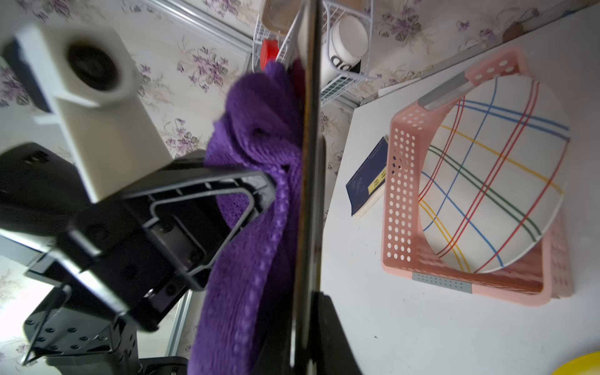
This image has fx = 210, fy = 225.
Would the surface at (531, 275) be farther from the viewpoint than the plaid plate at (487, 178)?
no
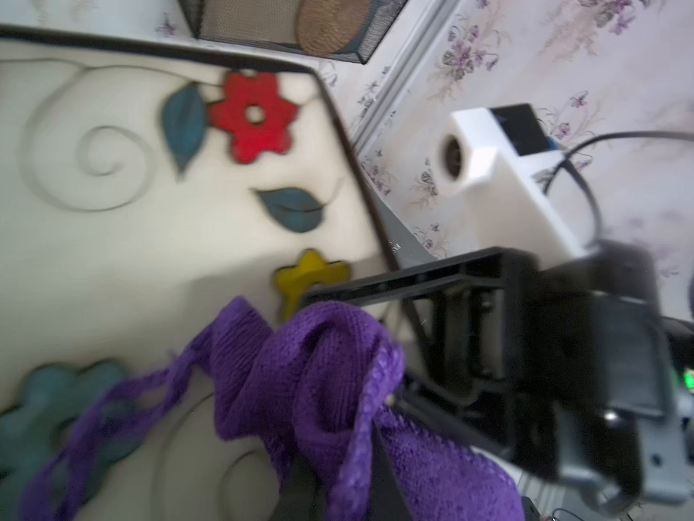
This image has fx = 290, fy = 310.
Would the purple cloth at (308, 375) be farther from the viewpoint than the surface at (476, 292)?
no
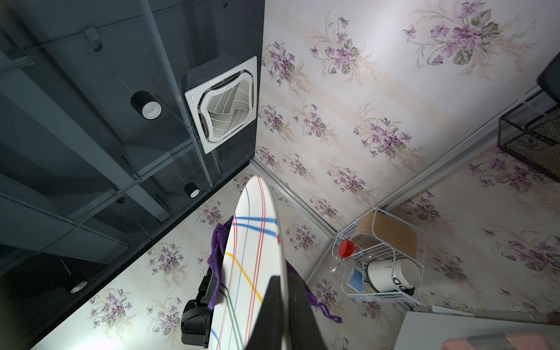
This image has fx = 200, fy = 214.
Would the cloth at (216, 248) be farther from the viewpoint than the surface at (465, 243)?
no
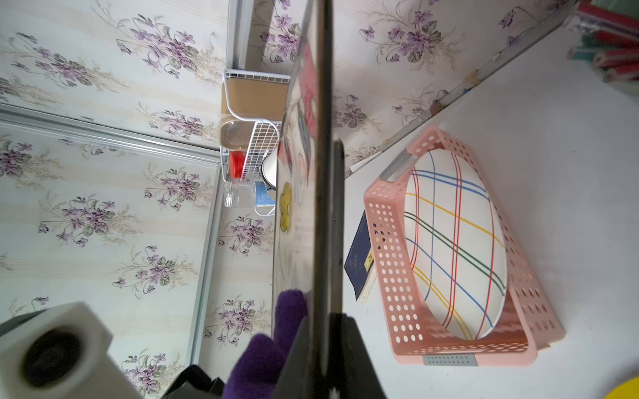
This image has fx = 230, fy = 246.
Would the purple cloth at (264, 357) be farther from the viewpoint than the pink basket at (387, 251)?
no
